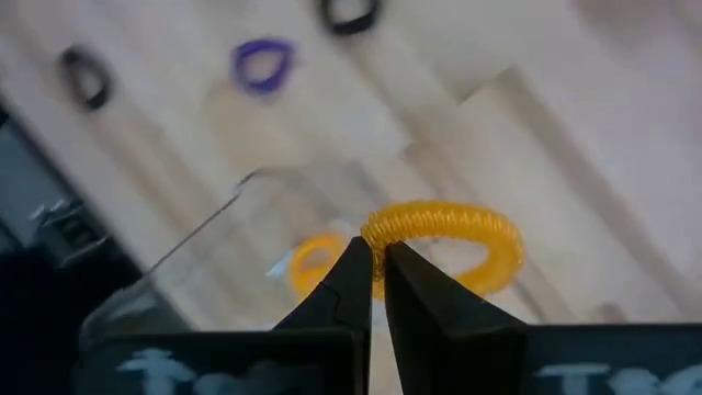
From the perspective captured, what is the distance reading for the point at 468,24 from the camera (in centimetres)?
24.1

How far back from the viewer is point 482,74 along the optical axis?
0.25m

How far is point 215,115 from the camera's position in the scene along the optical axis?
0.32 meters

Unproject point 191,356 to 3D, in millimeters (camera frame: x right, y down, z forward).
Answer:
(-16, 16, 35)

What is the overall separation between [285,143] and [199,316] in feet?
0.74

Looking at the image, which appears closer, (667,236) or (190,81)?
(667,236)

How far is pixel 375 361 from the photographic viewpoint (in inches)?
13.21

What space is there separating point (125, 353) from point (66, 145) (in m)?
0.45

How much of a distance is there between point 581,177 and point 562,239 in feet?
0.16

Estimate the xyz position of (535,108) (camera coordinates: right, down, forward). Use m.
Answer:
(0.128, -0.060, 0.243)

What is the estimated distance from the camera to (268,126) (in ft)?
1.00

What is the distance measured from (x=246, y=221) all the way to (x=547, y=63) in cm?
27.5

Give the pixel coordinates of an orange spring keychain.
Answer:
[445, 244]

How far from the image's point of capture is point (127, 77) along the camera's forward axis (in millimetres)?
334

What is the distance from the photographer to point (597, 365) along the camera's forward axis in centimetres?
3.7

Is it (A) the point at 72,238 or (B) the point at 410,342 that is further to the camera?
(A) the point at 72,238

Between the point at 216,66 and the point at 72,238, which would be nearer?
the point at 216,66

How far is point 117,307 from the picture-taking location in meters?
0.41
